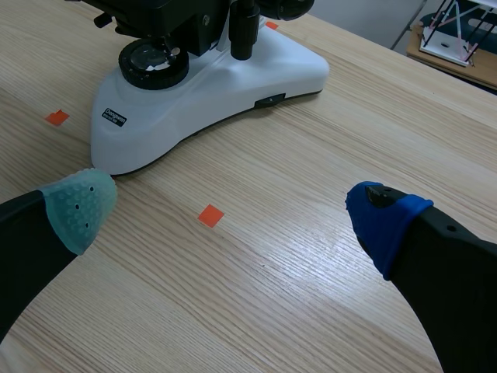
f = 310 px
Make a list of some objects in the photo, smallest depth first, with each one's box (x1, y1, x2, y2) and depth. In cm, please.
white microscope: [83, 0, 329, 175]; 30.4 cm
orange tape square: [198, 204, 224, 228]; 30.5 cm
orange tape square: [45, 110, 69, 127]; 34.3 cm
white metal stand: [419, 0, 497, 67]; 100.4 cm

